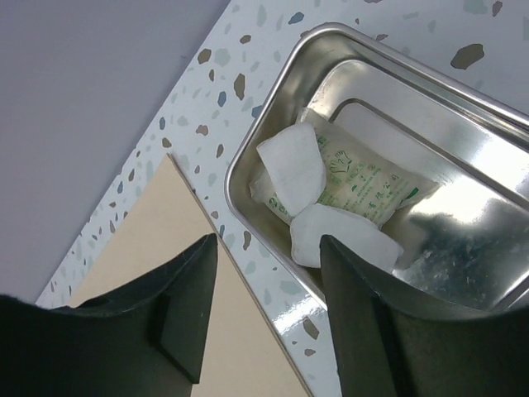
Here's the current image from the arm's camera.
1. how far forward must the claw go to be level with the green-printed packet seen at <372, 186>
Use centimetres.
6.2 centimetres
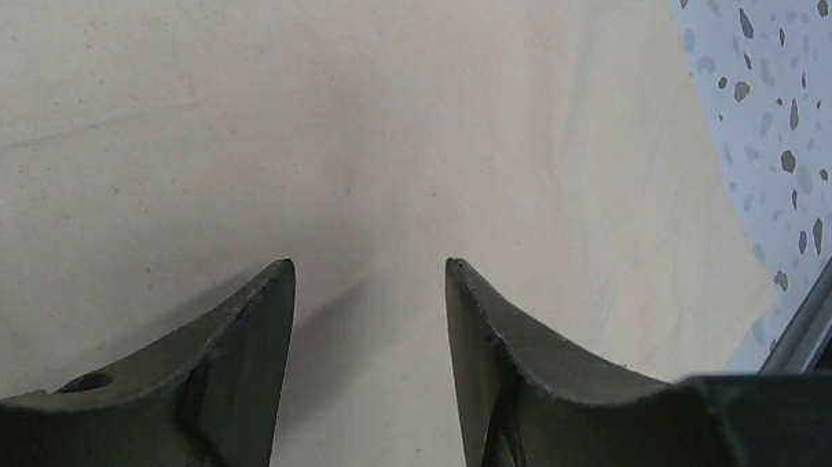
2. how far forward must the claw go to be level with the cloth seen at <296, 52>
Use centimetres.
6.2 centimetres
